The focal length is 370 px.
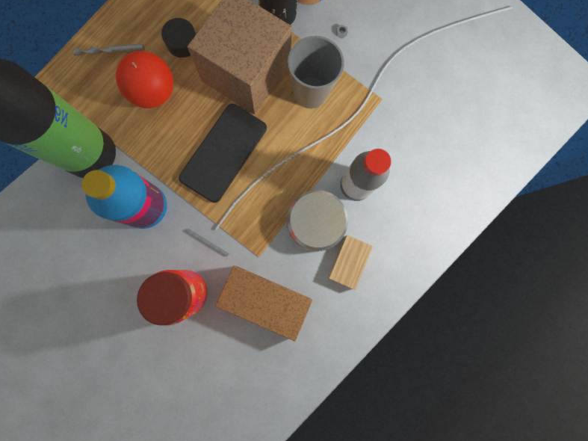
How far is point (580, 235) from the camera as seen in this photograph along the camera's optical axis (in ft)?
2.057

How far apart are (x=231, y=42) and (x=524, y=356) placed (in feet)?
1.858

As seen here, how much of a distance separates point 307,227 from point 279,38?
25.1cm

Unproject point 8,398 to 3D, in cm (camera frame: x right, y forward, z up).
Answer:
(-38.5, 50.4, -24.0)

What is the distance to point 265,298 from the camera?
49.8 cm

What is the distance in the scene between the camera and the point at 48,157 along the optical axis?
443 mm

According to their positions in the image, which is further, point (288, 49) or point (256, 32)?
point (288, 49)

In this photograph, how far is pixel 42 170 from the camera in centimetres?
54.6

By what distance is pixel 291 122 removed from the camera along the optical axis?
568 millimetres

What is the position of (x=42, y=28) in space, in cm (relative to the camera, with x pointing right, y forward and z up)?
(-84.3, 125.5, 64.3)

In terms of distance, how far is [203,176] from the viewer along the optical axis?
0.544 m

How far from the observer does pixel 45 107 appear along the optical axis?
1.267ft

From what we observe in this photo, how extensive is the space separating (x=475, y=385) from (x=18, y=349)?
63.9 cm

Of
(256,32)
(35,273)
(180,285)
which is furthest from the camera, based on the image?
(35,273)

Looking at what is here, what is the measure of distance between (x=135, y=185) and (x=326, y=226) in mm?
247

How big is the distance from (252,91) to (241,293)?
268 millimetres

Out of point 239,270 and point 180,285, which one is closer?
point 180,285

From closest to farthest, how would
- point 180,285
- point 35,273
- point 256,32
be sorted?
1. point 180,285
2. point 256,32
3. point 35,273

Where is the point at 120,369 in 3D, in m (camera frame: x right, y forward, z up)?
(-0.239, 0.515, -0.205)

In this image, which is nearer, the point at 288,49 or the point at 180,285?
the point at 180,285

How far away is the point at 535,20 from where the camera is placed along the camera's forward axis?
0.609m

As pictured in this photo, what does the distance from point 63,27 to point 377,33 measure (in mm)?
1180

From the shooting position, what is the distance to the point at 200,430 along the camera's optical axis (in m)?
0.509
